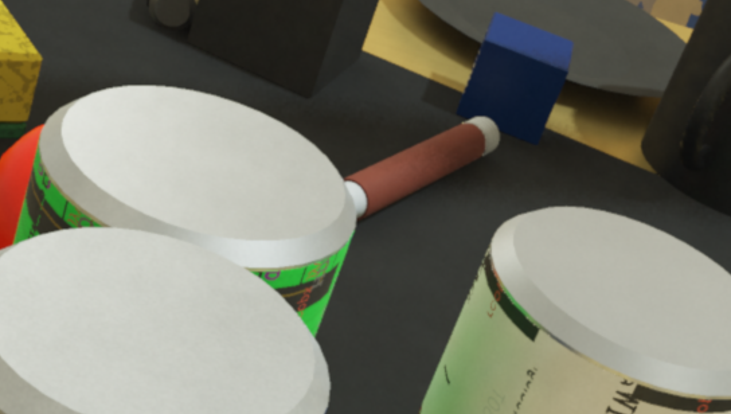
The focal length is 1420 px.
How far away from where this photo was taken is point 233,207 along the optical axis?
30.7 centimetres

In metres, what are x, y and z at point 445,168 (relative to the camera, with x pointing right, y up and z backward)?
(0.034, 0.016, -0.596)

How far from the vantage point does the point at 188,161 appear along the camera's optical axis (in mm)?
319

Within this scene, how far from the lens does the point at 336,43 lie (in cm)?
63.5

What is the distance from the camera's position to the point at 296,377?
0.797 ft

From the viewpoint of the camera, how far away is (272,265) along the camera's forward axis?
0.983ft

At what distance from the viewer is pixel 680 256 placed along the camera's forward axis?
0.36m

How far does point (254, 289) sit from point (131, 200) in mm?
48

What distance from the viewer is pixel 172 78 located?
1.998 ft

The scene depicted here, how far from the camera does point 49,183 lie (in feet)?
0.99

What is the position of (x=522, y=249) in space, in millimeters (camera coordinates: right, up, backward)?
(37, -10, -334)

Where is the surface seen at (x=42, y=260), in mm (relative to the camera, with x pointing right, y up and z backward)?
(-56, -9, -249)

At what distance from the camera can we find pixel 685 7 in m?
1.00
